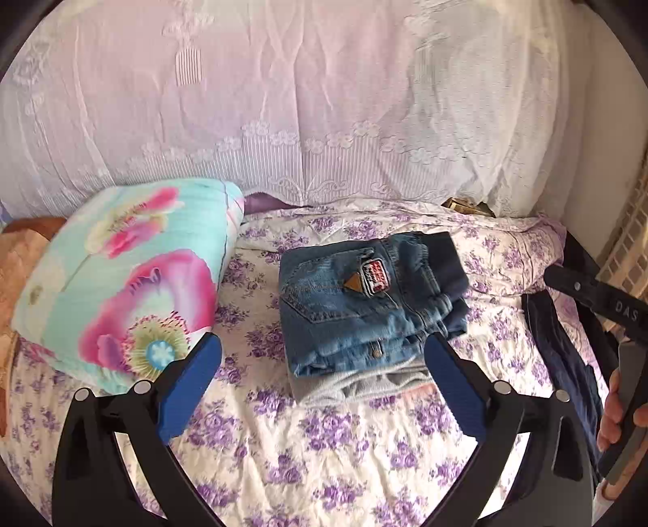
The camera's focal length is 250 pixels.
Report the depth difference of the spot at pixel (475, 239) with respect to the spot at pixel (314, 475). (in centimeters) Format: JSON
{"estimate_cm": 27.5}
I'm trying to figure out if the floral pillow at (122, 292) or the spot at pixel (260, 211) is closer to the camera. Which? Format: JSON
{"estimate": "floral pillow at (122, 292)"}
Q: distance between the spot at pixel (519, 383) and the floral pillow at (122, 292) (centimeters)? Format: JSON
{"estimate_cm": 68.2}
